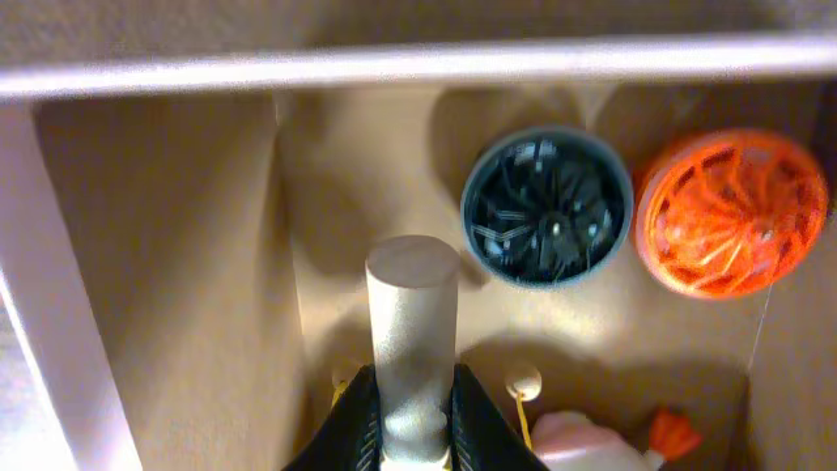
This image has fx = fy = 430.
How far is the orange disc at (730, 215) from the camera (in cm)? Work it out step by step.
True size: about 5.3 cm
Endpoints: (717, 132), (743, 293)
Size in pixels = sqrt((743 - 717)^2 + (293 - 132)^2) = 163 px
Depth = focal length * true size / size in pixels = 430 * 5.3 / 163 = 14.0 cm
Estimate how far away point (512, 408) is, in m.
0.185
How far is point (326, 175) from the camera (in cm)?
16.1
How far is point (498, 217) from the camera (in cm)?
13.7
